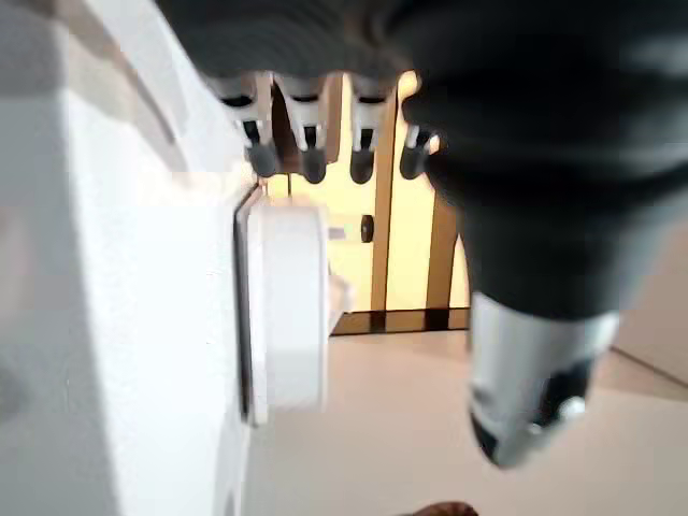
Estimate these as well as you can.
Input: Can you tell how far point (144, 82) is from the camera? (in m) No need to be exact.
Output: 0.11 meters
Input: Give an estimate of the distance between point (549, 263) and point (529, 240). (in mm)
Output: 6 millimeters
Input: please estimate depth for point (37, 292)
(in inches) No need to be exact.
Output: 3 inches
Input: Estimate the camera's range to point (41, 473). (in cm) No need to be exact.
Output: 9 centimeters
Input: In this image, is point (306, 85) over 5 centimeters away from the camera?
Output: Yep
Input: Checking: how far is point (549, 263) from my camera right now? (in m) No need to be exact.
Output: 0.06 meters
